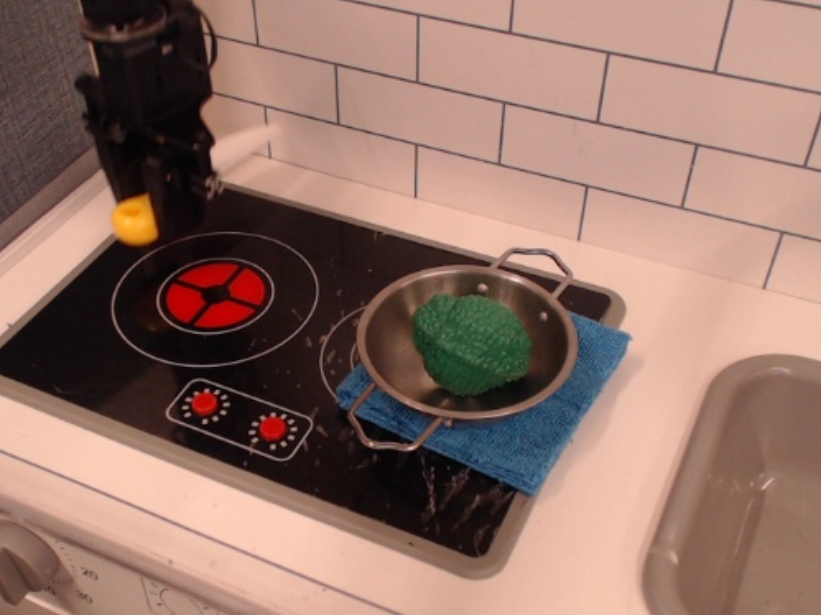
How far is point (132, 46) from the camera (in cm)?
45.8
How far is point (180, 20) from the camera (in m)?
0.471
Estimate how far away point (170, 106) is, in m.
0.489
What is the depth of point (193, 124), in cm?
48.0
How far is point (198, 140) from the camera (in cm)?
46.8
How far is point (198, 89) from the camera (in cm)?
49.7
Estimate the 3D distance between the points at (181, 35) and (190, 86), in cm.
2.6
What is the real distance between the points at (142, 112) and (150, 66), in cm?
2.2
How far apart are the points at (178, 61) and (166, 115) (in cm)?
2.6
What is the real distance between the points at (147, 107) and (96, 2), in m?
0.052
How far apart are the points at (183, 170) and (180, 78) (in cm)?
4.5
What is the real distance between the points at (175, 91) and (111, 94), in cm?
3.1
